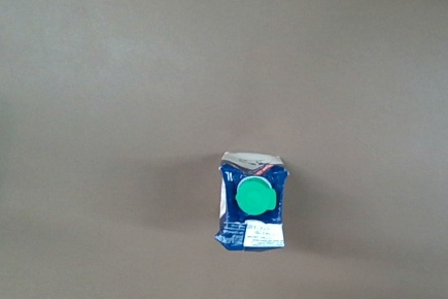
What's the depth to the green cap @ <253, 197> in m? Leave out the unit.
0.342
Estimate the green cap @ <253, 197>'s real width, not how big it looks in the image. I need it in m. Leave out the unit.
0.035
